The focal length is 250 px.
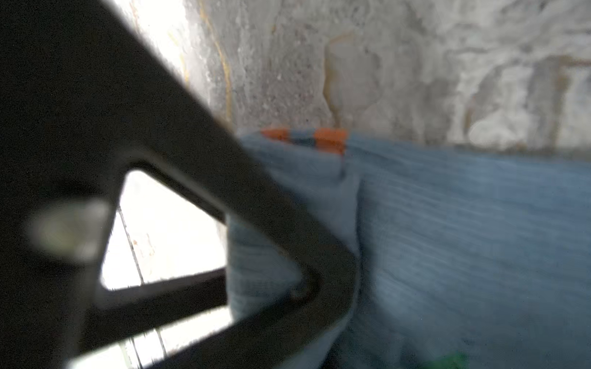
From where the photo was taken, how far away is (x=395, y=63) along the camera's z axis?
6.8cm

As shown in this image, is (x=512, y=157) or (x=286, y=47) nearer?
(x=512, y=157)

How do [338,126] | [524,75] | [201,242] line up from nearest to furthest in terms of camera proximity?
[524,75], [338,126], [201,242]

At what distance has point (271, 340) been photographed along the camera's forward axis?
0.181 ft

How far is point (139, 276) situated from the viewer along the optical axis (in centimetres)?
15.9

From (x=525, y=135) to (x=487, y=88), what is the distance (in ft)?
0.043

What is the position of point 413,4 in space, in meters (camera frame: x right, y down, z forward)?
(0.030, -0.043, 0.064)

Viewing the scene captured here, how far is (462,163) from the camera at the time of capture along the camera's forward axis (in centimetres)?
6.4

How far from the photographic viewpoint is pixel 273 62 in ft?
0.281

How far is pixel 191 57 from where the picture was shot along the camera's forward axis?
10.4 cm

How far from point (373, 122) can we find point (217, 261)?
0.092 metres

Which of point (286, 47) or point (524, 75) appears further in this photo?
point (286, 47)

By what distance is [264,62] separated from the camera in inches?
3.44

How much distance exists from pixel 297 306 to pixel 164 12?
4.93 inches

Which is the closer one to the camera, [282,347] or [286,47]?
[282,347]

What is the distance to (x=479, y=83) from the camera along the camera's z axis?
0.061 metres

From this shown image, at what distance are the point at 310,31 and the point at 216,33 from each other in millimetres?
41

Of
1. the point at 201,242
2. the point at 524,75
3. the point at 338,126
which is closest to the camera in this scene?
the point at 524,75

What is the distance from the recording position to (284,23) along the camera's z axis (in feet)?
0.267

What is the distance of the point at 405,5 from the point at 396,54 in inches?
0.42

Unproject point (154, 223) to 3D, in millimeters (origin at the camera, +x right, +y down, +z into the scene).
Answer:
(-84, 21, 140)

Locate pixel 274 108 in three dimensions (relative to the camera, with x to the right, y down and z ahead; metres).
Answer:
(-0.008, -0.026, 0.088)
